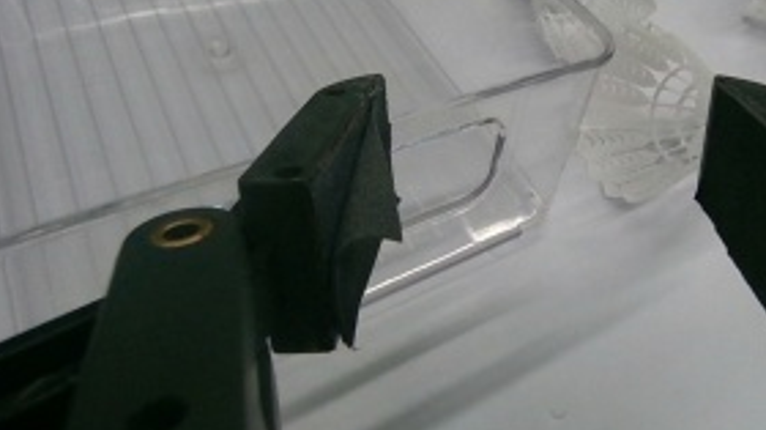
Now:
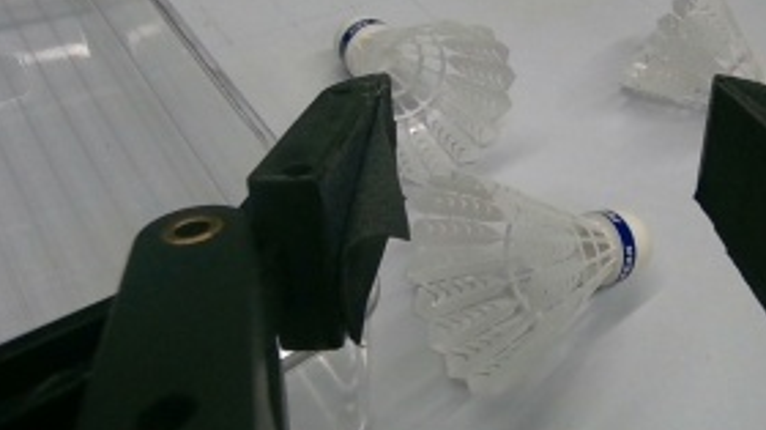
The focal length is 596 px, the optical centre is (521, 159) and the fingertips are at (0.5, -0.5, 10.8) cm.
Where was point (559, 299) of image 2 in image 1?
[694, 156]
